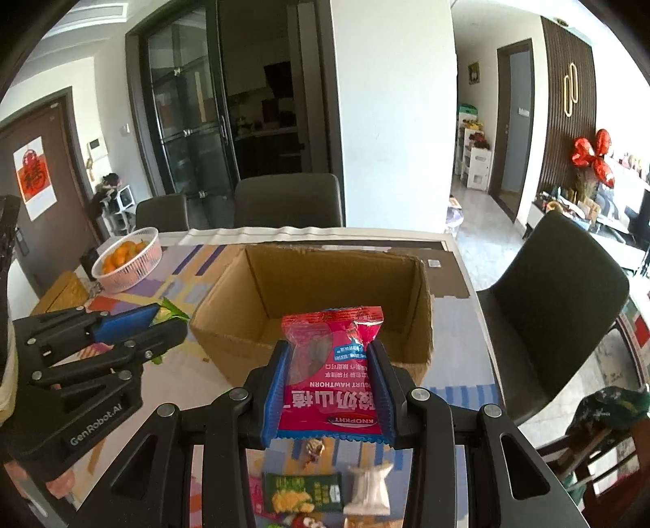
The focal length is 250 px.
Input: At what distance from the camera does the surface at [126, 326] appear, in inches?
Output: ~4.8 inches
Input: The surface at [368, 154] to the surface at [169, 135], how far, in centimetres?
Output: ~150.1 centimetres
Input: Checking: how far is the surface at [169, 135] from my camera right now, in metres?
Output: ~1.383 metres
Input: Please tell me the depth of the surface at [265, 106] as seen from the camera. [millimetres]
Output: ~2888 millimetres
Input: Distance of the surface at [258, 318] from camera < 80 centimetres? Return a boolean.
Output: true
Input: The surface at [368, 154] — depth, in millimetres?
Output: ~1193 millimetres
